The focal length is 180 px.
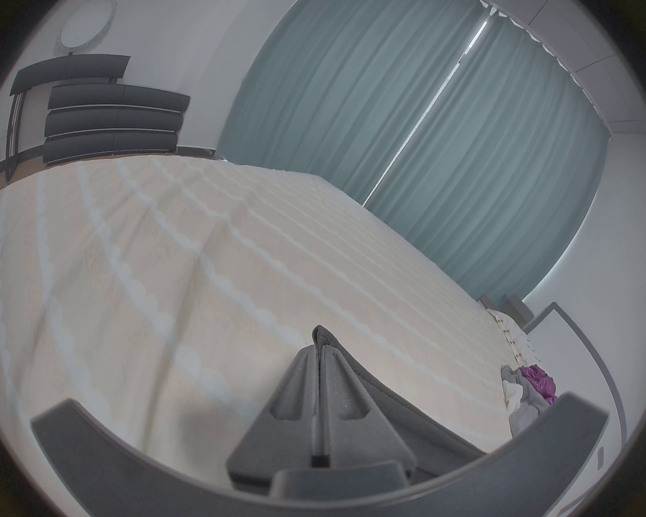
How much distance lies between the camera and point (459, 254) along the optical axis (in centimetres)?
118.8

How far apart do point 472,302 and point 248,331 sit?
1181 millimetres

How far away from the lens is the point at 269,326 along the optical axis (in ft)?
0.528

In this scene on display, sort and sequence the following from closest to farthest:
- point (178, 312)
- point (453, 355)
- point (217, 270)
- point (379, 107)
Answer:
point (178, 312) → point (217, 270) → point (453, 355) → point (379, 107)

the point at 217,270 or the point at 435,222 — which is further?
the point at 435,222

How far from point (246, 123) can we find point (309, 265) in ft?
6.042

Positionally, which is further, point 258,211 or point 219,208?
point 258,211

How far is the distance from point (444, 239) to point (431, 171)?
1.667 feet

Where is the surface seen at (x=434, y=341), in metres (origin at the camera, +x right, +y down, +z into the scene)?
(0.220, 0.162, 0.300)

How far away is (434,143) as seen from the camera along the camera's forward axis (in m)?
0.984

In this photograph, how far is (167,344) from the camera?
0.319 ft

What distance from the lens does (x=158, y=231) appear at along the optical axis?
0.520ft

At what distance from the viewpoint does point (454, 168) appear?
99.8 cm

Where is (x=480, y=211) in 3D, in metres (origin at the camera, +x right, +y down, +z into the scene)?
(1.149, -0.339, 1.025)

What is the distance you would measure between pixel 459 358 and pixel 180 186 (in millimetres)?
640

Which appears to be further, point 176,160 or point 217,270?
point 176,160

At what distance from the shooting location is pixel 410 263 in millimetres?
650

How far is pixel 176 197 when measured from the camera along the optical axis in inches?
8.49

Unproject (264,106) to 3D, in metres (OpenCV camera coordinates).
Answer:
(-0.520, -1.359, 1.263)

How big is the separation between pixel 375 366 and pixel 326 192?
734 millimetres

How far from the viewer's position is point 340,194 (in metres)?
0.940

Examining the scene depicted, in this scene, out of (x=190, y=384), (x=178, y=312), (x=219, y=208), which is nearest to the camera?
(x=190, y=384)

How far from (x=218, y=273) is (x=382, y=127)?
1398mm
